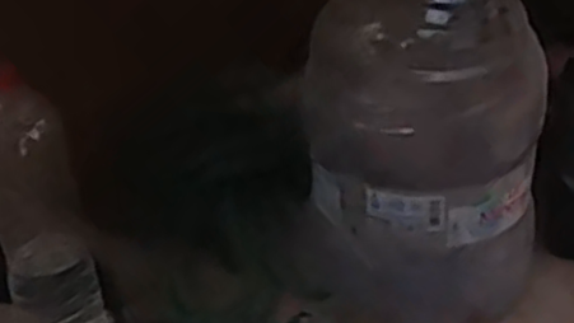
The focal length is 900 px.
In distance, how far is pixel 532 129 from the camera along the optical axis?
877 millimetres

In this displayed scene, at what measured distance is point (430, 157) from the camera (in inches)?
33.07

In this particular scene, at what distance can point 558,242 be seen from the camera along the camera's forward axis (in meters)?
1.003

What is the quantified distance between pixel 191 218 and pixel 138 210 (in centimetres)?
6.3

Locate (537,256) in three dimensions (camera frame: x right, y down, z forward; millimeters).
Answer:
(287, 108, 1008)

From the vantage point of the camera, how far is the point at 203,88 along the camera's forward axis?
116.1 cm

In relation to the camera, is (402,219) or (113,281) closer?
(402,219)

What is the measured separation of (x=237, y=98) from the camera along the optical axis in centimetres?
115.3

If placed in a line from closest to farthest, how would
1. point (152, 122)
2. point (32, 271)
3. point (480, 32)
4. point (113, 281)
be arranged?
point (480, 32)
point (32, 271)
point (113, 281)
point (152, 122)

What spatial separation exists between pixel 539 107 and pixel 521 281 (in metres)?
0.216

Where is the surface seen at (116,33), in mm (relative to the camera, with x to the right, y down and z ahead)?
(-210, -158, 1142)

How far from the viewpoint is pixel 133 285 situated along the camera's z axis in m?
1.023

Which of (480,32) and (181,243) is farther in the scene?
(181,243)

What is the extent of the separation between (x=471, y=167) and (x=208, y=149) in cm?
38.6

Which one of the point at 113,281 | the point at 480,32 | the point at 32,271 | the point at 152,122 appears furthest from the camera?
the point at 152,122

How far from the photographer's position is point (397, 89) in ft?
2.692

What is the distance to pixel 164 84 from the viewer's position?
3.771 ft

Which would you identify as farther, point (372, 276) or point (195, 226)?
point (195, 226)

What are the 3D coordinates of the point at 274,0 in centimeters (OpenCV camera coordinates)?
(-1.6, -20.8, 117.7)

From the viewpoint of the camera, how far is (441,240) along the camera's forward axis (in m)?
0.849

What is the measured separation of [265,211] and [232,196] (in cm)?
4.5

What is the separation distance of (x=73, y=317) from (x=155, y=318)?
99 mm

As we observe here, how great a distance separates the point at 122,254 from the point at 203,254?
0.091 metres
